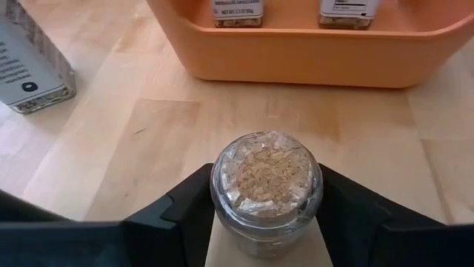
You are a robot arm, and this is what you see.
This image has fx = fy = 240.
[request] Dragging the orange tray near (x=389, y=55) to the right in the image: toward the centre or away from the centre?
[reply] away from the centre
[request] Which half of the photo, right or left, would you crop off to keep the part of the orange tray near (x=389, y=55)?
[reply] left
